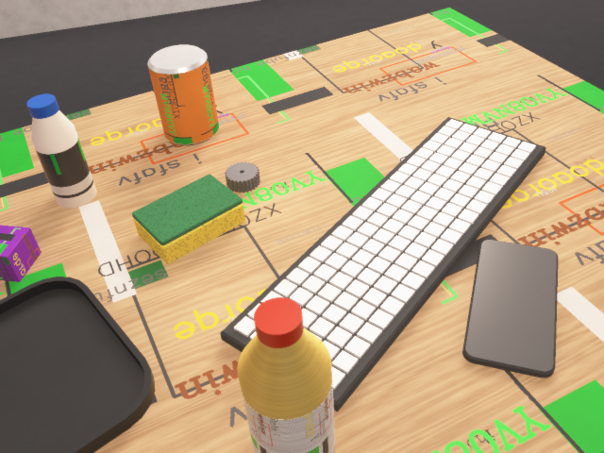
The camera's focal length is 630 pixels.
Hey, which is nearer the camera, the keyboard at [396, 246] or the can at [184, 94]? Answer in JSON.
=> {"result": "keyboard"}
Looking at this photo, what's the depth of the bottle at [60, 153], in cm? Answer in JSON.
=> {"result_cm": 70}
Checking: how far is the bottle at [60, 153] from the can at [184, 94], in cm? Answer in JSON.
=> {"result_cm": 17}
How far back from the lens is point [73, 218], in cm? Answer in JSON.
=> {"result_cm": 73}
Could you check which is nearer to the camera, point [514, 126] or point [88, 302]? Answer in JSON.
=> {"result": "point [88, 302]"}
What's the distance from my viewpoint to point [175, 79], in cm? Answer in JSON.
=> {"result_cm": 76}
